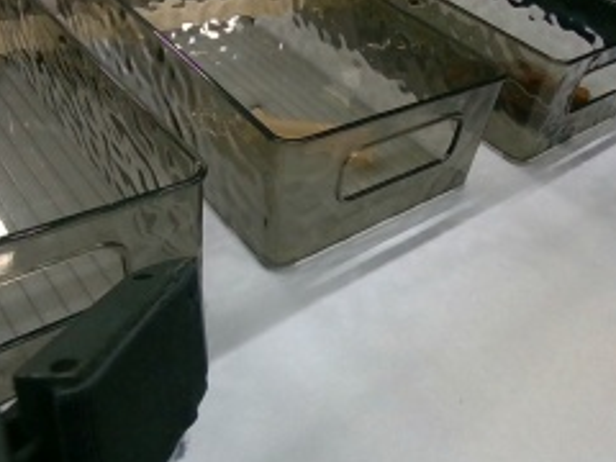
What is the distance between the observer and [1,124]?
33.7cm

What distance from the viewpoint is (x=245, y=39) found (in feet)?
1.492

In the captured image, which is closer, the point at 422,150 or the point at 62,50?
the point at 62,50

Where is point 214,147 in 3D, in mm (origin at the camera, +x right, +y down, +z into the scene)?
(-43, -39, 274)

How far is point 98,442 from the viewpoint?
2.61 inches

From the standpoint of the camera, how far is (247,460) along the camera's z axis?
0.207m

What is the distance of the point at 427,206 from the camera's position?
12.80 inches

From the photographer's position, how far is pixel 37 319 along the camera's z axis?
241 millimetres

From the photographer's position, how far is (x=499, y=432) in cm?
22.1

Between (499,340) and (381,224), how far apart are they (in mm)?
91

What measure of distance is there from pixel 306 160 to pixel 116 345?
0.172 meters

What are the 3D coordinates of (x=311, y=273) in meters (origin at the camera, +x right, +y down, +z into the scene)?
(0.003, 0.021, 0.278)

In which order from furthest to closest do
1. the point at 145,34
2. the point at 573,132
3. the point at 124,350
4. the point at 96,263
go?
the point at 573,132 > the point at 145,34 > the point at 96,263 > the point at 124,350

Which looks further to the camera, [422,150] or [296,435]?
[422,150]

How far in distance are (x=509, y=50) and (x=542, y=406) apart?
0.726ft

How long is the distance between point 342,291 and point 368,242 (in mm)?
39

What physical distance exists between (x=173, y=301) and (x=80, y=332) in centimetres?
1.5

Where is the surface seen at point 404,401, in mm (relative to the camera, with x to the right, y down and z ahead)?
(41, 72, 229)

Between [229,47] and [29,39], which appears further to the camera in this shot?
[229,47]

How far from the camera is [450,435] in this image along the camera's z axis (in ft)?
0.718

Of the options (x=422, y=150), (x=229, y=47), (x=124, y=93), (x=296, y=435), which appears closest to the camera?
(x=296, y=435)

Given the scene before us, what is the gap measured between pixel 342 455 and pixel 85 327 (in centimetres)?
15.9

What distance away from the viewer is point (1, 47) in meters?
0.384
